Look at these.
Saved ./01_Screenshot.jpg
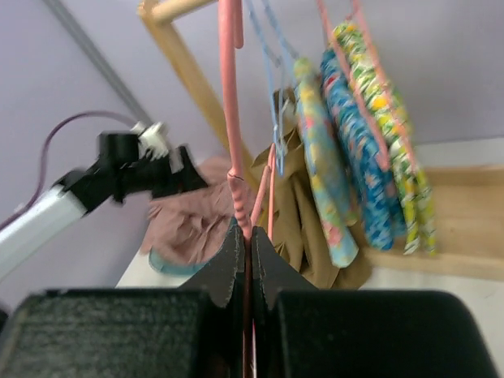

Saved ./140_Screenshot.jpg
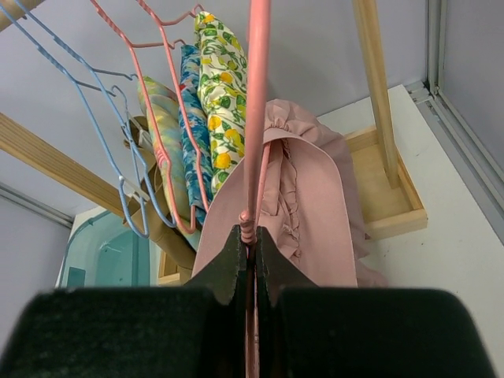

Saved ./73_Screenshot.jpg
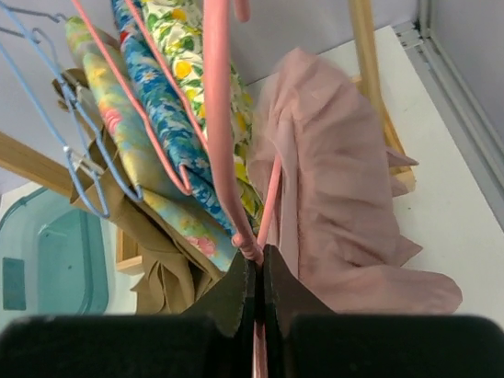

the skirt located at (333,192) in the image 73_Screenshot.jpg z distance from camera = 0.23 meters
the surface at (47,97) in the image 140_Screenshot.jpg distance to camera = 0.68 meters
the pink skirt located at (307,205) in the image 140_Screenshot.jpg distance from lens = 0.25 meters
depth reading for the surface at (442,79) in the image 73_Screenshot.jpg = 0.68 meters
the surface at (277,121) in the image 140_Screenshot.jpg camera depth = 0.26 meters
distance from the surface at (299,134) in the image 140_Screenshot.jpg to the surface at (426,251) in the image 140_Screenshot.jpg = 0.42 meters
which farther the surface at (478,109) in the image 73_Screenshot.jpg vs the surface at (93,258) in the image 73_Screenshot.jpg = The surface at (93,258) in the image 73_Screenshot.jpg
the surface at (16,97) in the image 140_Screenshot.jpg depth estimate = 0.68 meters
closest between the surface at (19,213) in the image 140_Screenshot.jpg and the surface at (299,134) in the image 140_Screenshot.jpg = The surface at (299,134) in the image 140_Screenshot.jpg
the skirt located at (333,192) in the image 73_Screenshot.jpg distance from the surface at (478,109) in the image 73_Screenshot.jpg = 0.55 meters
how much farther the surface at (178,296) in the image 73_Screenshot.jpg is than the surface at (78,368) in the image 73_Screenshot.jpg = 0.52 meters
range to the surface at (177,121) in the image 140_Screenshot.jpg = 0.49 meters
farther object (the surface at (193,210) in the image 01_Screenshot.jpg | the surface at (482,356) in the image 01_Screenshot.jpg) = The surface at (193,210) in the image 01_Screenshot.jpg
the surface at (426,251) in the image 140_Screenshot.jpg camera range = 0.54 meters
